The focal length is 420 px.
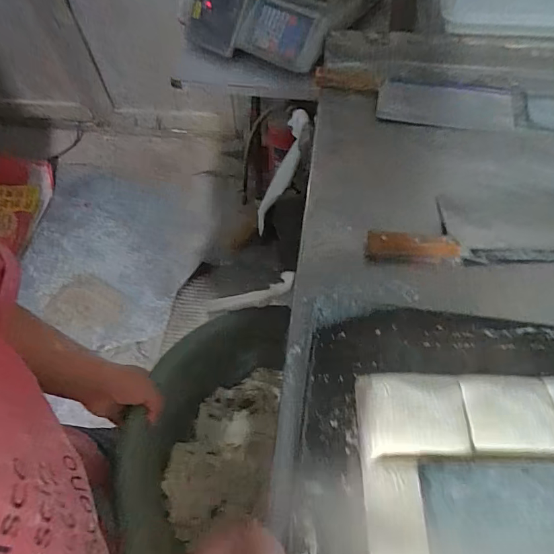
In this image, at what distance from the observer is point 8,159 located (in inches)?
65.20

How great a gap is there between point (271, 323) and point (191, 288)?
77.3cm

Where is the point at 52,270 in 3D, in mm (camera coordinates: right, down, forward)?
(-835, -23, 1511)

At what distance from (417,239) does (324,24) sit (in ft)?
1.466

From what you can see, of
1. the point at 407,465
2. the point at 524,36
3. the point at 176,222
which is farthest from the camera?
the point at 176,222

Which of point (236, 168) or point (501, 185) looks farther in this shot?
point (236, 168)

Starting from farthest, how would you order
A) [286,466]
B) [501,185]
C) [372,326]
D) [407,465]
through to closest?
[501,185], [372,326], [286,466], [407,465]

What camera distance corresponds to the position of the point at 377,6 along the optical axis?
81.0 centimetres

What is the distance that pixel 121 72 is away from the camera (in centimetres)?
145.0

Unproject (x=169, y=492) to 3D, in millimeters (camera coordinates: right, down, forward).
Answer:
(-162, 324, 608)

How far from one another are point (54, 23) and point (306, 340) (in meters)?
1.450

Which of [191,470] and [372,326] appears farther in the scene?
[191,470]

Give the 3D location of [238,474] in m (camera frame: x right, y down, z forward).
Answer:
(-0.061, 0.309, 0.638)

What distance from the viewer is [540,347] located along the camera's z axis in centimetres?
48.8

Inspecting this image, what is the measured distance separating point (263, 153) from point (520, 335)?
1190 millimetres

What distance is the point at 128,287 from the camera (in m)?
1.444

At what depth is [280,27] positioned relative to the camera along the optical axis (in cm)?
79.5

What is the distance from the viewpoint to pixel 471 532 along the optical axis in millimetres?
317

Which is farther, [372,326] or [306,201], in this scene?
[306,201]

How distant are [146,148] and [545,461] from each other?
1.684 metres

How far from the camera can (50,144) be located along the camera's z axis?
174.5cm

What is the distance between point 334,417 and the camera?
0.446 meters

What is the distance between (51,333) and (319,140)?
50.6cm
